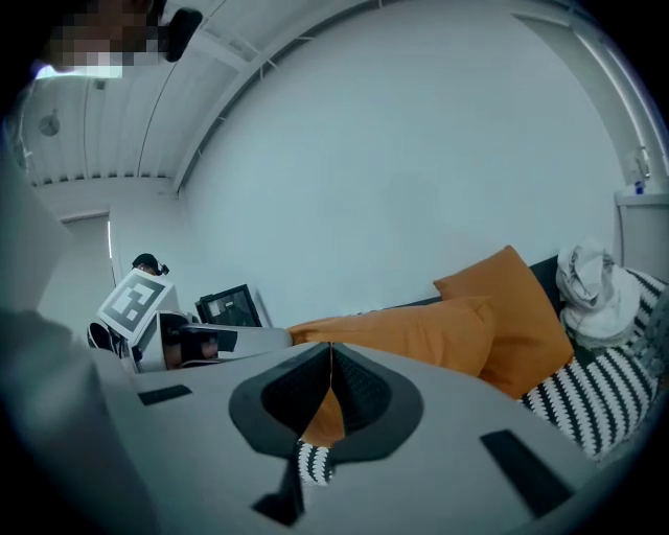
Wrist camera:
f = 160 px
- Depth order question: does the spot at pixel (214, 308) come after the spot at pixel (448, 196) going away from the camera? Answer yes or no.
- Yes
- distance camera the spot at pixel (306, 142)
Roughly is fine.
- Approx. 80 centimetres
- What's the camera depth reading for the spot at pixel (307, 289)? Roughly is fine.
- Approx. 99 centimetres
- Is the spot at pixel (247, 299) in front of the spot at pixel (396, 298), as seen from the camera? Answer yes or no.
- No
